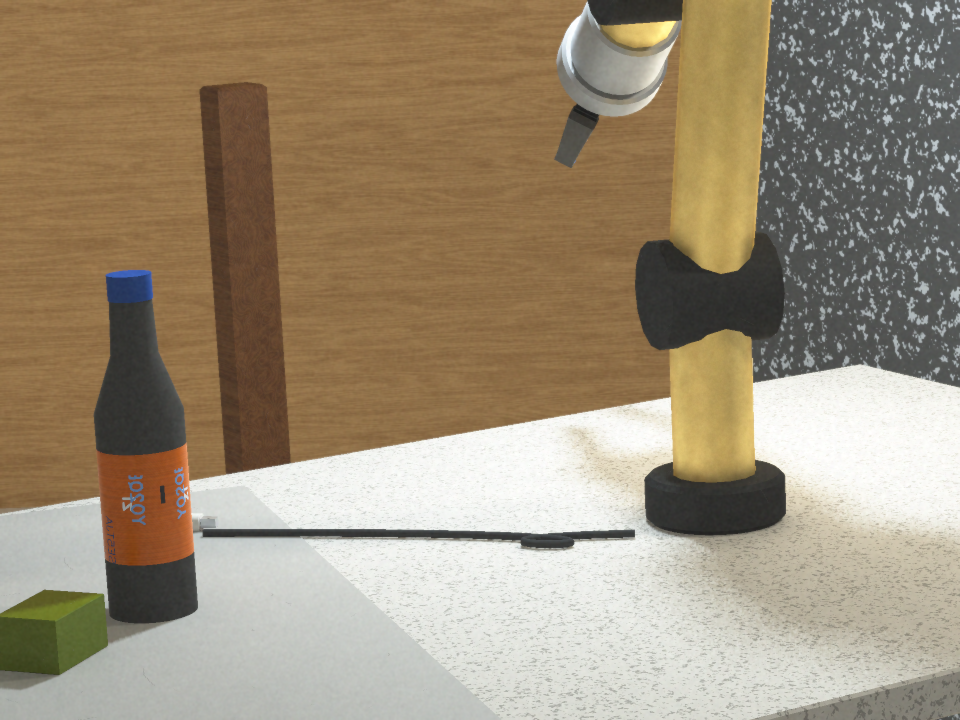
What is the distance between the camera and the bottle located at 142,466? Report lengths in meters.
1.69 metres

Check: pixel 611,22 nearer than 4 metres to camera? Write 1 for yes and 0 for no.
1

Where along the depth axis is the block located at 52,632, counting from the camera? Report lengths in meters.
1.60 metres

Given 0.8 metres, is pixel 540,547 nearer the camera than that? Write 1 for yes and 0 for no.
0

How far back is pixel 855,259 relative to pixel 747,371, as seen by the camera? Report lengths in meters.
1.05 metres

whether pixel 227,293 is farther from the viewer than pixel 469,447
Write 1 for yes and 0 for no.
1

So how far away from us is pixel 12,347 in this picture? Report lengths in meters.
5.40 metres

